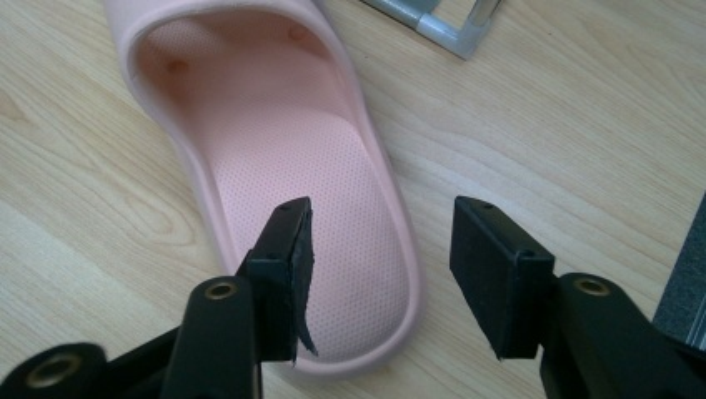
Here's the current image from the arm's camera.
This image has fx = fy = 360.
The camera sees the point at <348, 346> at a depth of 0.15 meters.
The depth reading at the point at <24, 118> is 0.20 meters.
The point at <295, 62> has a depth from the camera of 0.19 meters.
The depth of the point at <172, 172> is 0.19 meters.
